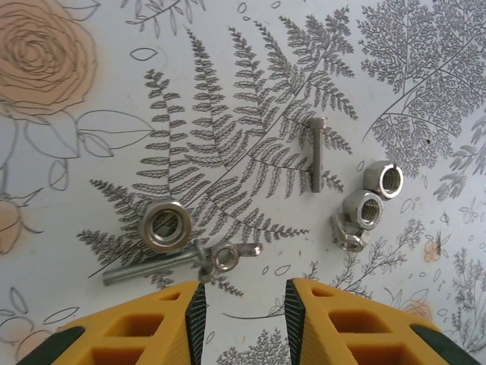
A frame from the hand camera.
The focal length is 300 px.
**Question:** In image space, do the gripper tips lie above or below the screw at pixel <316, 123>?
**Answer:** below

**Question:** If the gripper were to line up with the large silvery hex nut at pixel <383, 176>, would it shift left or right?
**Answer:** right

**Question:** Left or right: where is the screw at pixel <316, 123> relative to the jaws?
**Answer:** right

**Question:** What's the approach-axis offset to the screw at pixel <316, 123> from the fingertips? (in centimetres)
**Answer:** 6.5

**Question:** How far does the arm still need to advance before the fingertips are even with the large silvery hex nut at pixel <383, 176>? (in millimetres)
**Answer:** 78

